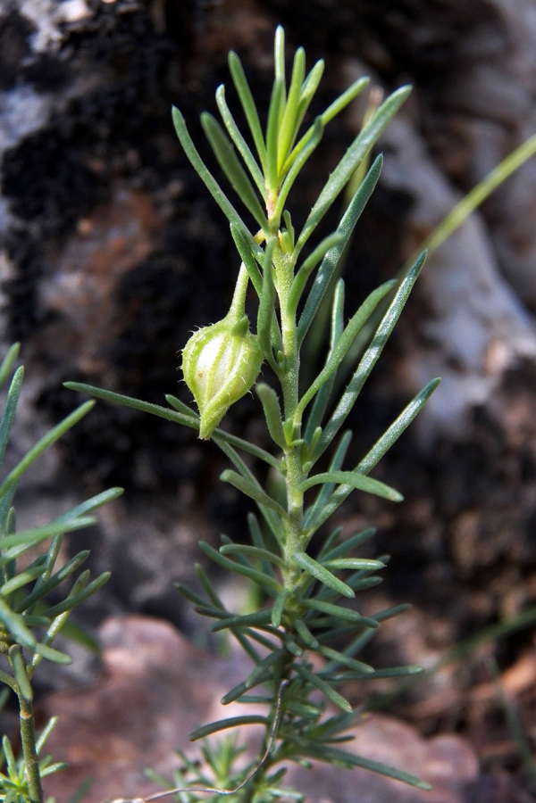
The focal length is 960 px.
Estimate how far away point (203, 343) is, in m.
0.058
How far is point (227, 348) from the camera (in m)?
0.057
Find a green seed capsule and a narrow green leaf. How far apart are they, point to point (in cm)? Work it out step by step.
Green seed capsule: pixel (221, 368), depth ≈ 5.7 cm
Narrow green leaf: pixel (171, 418), depth ≈ 5.6 cm
Difference across the image ≈ 0.4 cm
Depth difference = 5.7 − 5.6 = 0.1 cm
Total distance = √(difference across the image² + depth difference²) = √(0.4² + 0.1²) = 0.4 cm
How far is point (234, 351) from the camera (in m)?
0.056
